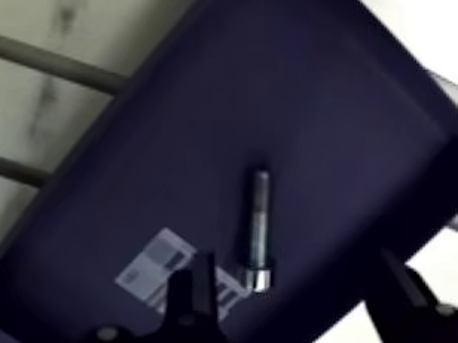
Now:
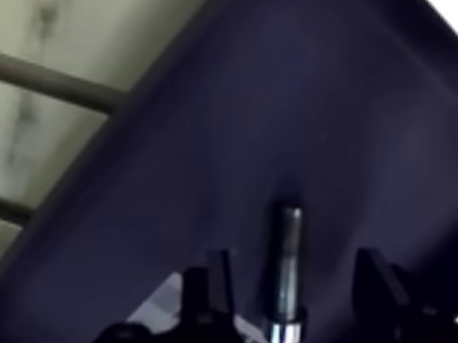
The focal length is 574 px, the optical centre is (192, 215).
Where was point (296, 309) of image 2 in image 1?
[266, 257]
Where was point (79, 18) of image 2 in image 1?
[92, 17]
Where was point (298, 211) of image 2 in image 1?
[265, 173]
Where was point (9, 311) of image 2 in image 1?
[24, 262]
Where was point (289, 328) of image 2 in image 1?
[260, 274]
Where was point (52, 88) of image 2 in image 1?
[69, 73]
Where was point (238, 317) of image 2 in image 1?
[218, 267]
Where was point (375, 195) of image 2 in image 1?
[330, 163]
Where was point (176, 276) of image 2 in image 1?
[167, 233]
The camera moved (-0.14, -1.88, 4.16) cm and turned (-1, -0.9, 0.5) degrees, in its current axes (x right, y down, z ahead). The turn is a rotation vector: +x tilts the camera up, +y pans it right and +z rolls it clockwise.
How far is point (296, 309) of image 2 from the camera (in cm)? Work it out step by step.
In image 1: (266, 257)
Lens distortion: small
Corrected for the turn = (266, 257) rotated by (1, 0.9, -0.5) degrees = (275, 246)
Parallax in y = 246 - 309 = -63 px
Pixels from centre = 246 - 215 = 31 px
Depth = (focal length * move down - pixels from centre * move ahead) / parallax = (574 * (-1.88) - 31 * 4.16) / (-63) = (-1079.12 - 128.96) / (-63) = -1208.08 / (-63) = 19.2 cm
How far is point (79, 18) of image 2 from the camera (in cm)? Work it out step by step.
In image 1: (92, 17)
Lens distortion: too large to triangulate
Depth ≈ 16.0 cm
